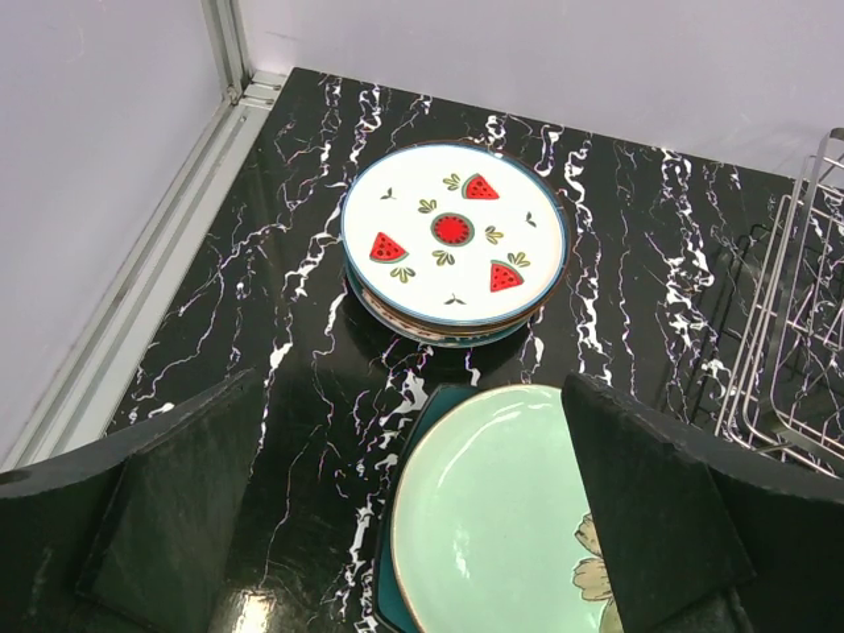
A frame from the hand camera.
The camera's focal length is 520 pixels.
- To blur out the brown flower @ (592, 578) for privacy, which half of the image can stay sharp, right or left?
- left
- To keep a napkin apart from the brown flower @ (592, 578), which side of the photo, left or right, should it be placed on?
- left
